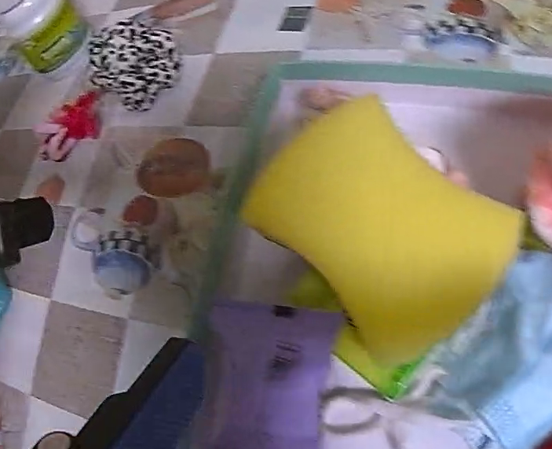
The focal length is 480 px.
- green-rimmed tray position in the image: (267, 102)
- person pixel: Not in frame.
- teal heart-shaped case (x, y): Not in frame.
